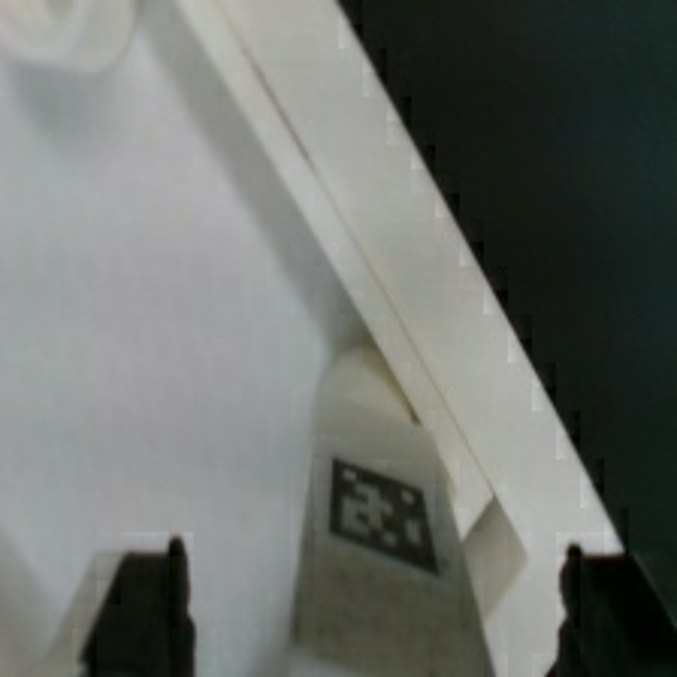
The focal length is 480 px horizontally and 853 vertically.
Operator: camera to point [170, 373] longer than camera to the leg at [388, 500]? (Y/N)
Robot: Y
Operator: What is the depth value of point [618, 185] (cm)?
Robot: about 14.9 cm
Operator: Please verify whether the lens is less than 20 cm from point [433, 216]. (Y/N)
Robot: Y
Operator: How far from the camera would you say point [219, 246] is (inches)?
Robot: about 5.9 in
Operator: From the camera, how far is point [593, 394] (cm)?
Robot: about 15.7 cm
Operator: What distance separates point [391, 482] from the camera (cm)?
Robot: about 10.6 cm
